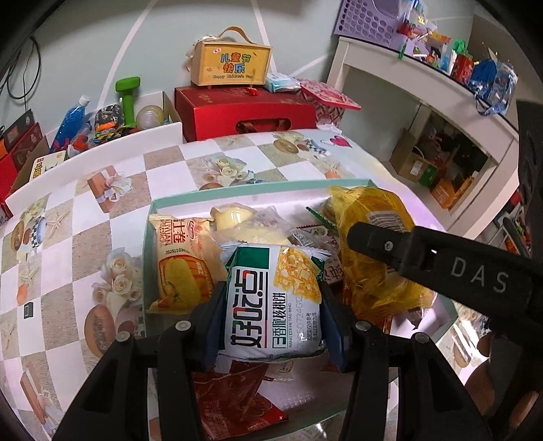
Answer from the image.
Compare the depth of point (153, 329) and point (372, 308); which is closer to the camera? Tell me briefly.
Point (372, 308), I think.
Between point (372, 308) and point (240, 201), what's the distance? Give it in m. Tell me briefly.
Close to 0.179 m.
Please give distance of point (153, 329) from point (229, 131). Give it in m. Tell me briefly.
Somewhere around 0.406 m.
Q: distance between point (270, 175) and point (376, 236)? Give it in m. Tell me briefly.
Estimated: 0.216 m.
